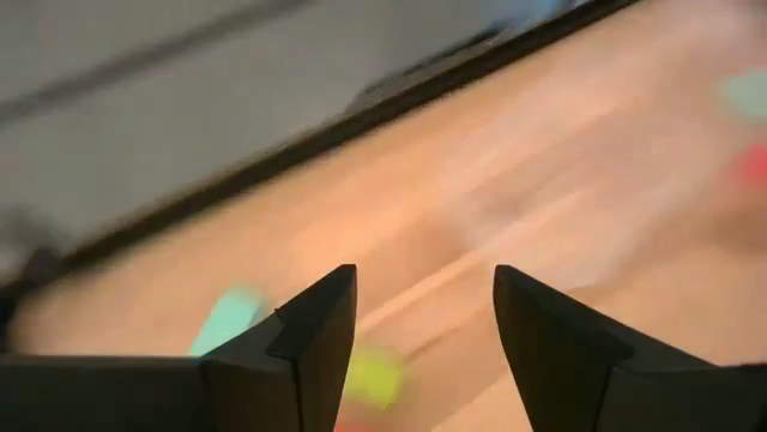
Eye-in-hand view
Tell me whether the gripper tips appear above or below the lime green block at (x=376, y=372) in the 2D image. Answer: above
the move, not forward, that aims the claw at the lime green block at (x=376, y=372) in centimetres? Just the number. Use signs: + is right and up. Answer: (-1.8, -14.9)
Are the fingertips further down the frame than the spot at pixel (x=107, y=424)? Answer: no
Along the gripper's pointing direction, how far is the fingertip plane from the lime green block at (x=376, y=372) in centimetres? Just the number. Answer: 13.5
